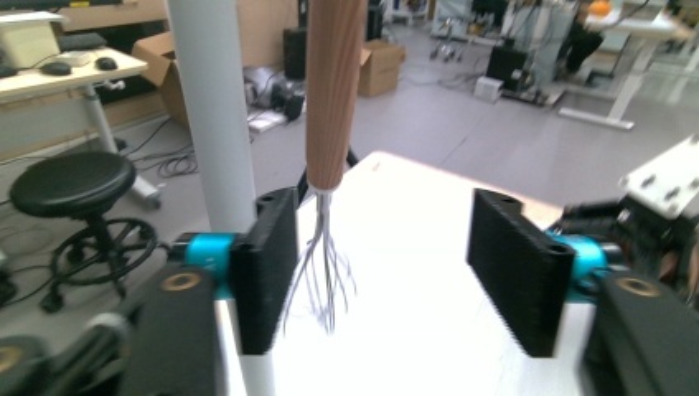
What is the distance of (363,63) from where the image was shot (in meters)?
2.828

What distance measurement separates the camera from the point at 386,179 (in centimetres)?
74.6

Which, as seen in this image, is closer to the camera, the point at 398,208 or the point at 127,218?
the point at 398,208

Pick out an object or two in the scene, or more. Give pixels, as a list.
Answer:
- whisk (330, 99)

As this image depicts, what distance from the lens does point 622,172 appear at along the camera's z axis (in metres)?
2.155

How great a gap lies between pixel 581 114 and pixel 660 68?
2.432 metres

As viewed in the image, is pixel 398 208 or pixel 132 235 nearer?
pixel 398 208

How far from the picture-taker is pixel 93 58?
1.398 meters

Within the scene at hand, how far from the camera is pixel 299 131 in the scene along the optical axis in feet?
7.947

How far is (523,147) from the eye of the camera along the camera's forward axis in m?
2.374

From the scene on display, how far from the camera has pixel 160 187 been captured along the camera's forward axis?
1789mm

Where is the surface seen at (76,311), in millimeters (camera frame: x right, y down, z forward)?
(-918, 379, 1192)

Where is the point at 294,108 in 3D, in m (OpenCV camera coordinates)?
(-0.380, -0.616, 2.447)

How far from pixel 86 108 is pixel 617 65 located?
4.348 meters

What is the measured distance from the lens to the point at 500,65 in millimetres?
3065

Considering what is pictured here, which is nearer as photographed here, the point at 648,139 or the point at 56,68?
the point at 56,68

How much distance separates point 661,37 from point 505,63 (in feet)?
3.303

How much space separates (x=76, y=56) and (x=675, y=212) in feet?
5.688
